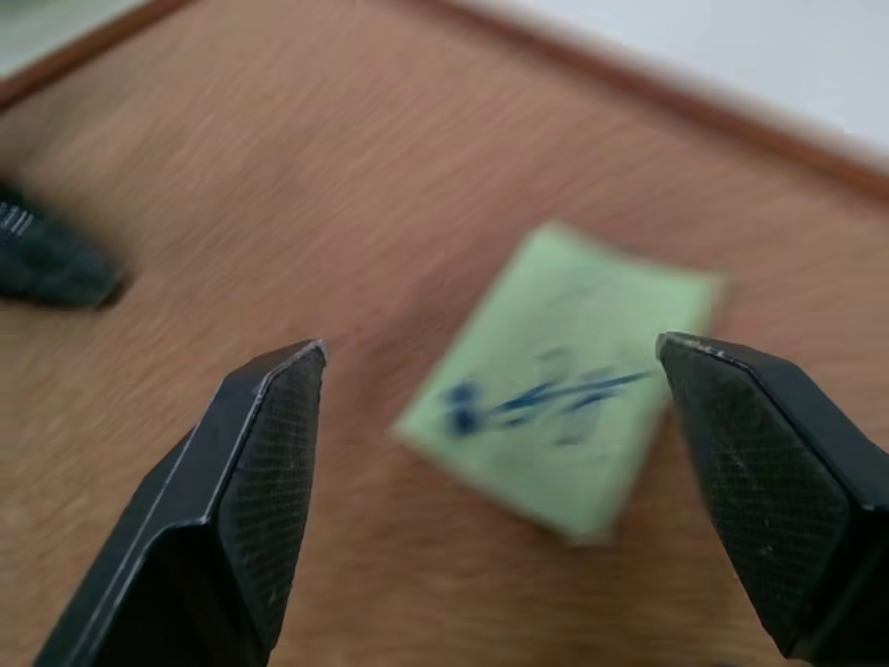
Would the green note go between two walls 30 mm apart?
No.
